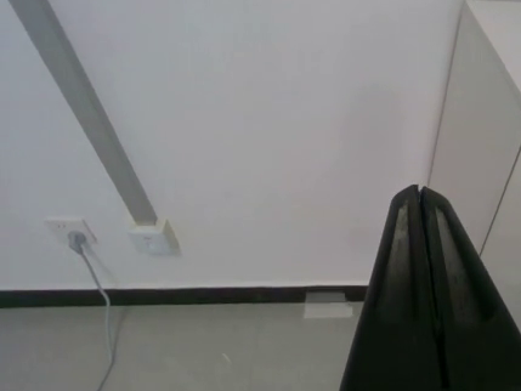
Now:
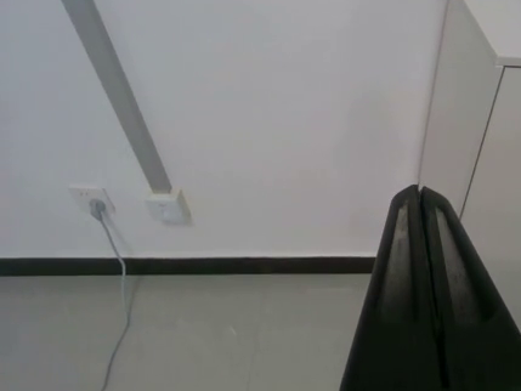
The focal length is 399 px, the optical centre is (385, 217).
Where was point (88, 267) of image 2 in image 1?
[70, 298]
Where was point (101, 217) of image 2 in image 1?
[81, 250]
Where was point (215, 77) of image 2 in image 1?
[200, 104]
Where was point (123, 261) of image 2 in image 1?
[105, 292]
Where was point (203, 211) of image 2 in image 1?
[191, 242]
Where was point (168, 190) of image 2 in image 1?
[153, 221]
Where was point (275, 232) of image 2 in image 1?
[269, 262]
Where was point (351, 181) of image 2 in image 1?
[351, 211]
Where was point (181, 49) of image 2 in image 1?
[161, 74]
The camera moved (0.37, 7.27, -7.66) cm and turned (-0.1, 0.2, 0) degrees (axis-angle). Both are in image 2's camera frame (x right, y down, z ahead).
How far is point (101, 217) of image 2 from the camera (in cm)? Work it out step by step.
Match in image 1: (81, 250)
Lens distortion: small
Corrected for the turn = (81, 250) rotated by (0.1, -0.2, 0) degrees = (79, 249)
Shift in y = 249 − 217 = 32 px
Pixels from centre = 249 − 217 = 32 px
Depth = (focal length × move down − pixels from centre × move ahead) / shift = (399 × 7.27 − 32 × (-7.66)) / 32 = (2900.73 − (-245.12)) / 32 = 3145.85 / 32 = 98.3 cm
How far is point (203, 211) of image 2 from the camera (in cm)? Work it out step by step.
Match in image 1: (191, 242)
Lens distortion: small
Corrected for the turn = (191, 242) rotated by (0.1, -0.2, 0) degrees = (189, 241)
Shift in y = 241 − 211 = 30 px
Pixels from centre = 241 − 217 = 24 px
Depth = (focal length × move down − pixels from centre × move ahead) / shift = (399 × 7.27 − 24 × (-7.66)) / 30 = (2900.73 − (-183.84)) / 30 = 3084.57 / 30 = 102.8 cm
